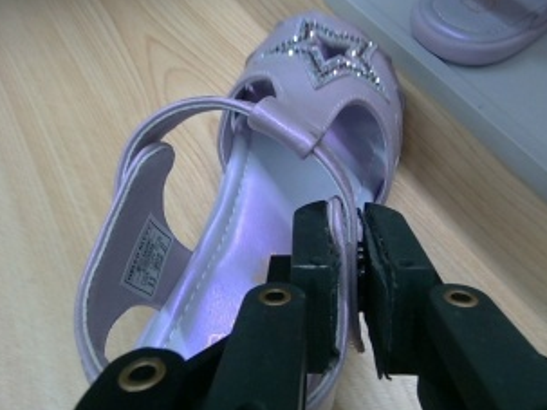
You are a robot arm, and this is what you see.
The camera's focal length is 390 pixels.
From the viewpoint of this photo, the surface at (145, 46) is 21.9 cm away.
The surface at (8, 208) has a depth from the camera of 17.4 cm.
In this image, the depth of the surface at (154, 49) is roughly 21.7 cm.
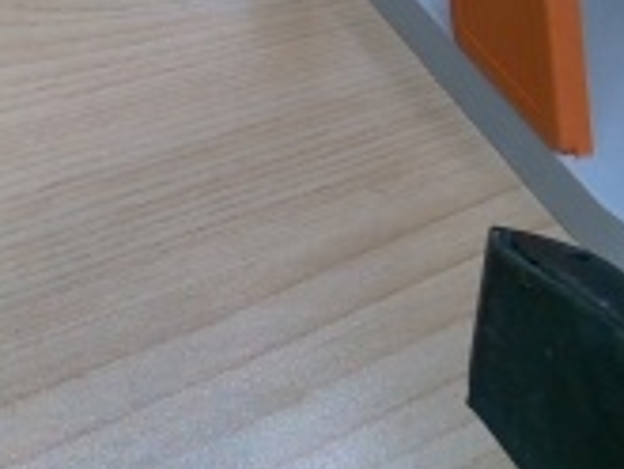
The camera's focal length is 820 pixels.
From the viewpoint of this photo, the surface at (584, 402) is 8.8 cm away.
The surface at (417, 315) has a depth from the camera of 16.4 cm.
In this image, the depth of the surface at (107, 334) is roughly 15.3 cm.
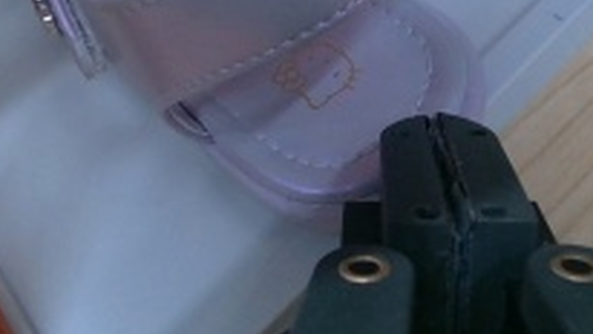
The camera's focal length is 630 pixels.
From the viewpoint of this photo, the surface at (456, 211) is 8.1 cm away.
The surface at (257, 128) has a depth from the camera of 12.2 cm.
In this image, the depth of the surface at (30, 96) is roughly 17.3 cm.
